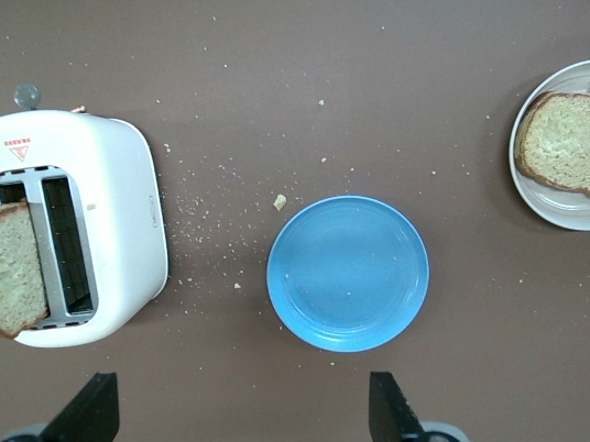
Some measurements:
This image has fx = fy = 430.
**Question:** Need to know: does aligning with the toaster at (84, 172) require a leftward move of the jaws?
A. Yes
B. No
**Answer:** A

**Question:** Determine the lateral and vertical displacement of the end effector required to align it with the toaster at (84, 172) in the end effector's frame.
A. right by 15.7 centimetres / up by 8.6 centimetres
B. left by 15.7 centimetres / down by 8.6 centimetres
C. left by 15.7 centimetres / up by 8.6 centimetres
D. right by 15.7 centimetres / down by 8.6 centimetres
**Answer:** C

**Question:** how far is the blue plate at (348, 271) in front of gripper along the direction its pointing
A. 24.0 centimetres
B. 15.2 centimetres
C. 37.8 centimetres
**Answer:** C

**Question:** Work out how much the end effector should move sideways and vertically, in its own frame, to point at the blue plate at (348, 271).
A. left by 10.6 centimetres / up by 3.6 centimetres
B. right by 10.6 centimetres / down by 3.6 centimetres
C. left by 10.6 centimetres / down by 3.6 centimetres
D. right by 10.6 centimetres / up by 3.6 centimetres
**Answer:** B

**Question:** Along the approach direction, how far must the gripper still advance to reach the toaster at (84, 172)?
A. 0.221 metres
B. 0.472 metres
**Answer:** A

